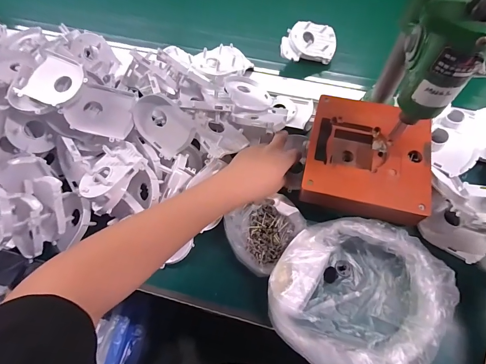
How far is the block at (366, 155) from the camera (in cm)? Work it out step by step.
Endpoints: (306, 151), (431, 174)
Actual size ≈ 17.2 cm
Size in the image = sqrt((431 - 306)^2 + (174 - 151)^2) = 127 px
Focal length ≈ 310 px
Distance = focal length * actual size / size in the image = 310 * 17.2 / 127 = 42.0 cm
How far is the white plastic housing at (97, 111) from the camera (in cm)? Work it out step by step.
Endpoints: (60, 108), (133, 126)
Actual size ≈ 9.9 cm
Size in the image = sqrt((133 - 60)^2 + (126 - 108)^2) = 75 px
Distance = focal length * actual size / size in the image = 310 * 9.9 / 75 = 40.9 cm
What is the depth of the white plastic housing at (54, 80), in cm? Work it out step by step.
Endpoints: (15, 93), (82, 66)
Actual size ≈ 9.1 cm
Size in the image = sqrt((82 - 15)^2 + (93 - 66)^2) = 72 px
Distance = focal length * actual size / size in the image = 310 * 9.1 / 72 = 39.2 cm
